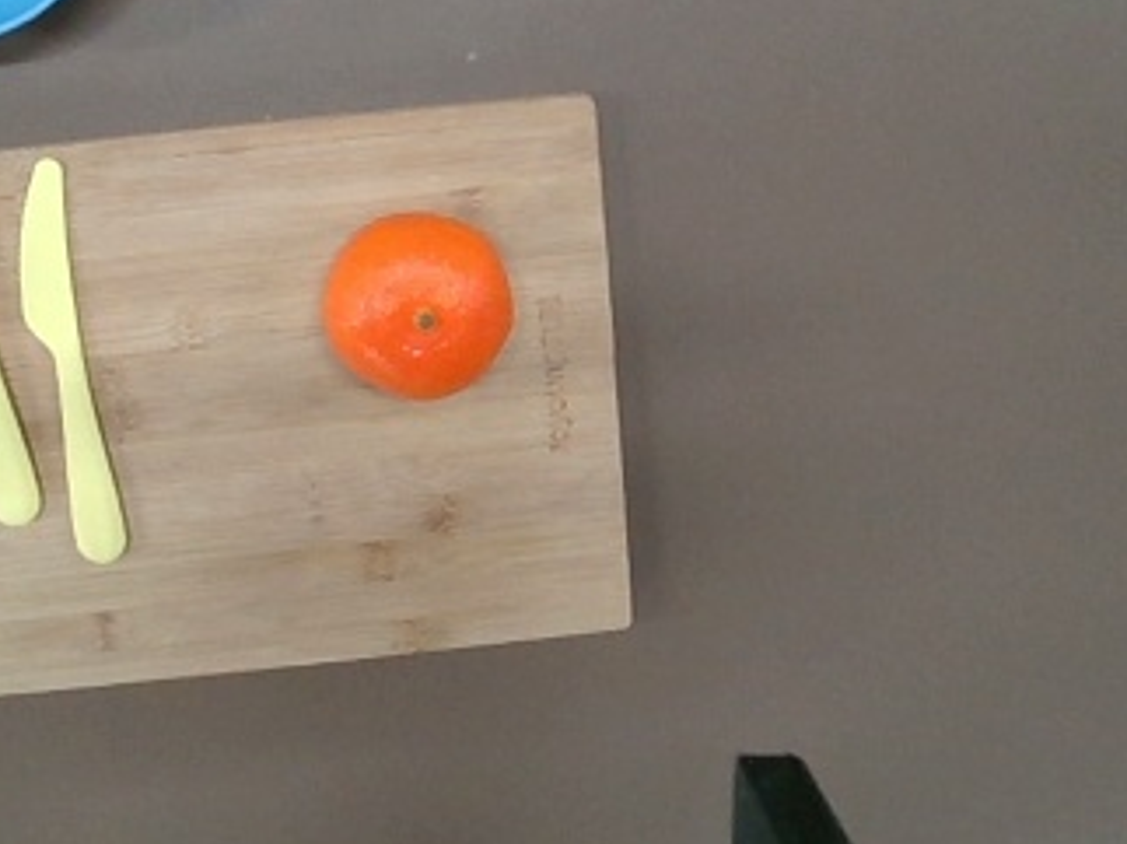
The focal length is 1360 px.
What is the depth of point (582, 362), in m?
0.58
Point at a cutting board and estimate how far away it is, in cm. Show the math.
Pixel: (323, 520)
Endpoints: (213, 131), (259, 668)
Size in pixels = sqrt((259 - 213)^2 + (668 - 131)^2) = 539 px
Real size ≈ 23.7 cm
Depth = focal length * real size / size in pixels = 1360 * 23.7 / 539 = 59.8 cm
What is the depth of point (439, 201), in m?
0.57
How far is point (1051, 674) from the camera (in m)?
0.63
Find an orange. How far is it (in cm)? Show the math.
Pixel: (418, 309)
Endpoints: (340, 251), (495, 354)
Size in pixels = sqrt((495 - 340)^2 + (354 - 251)^2) = 186 px
Real size ≈ 7.3 cm
Depth = focal length * real size / size in pixels = 1360 * 7.3 / 186 = 53.4 cm
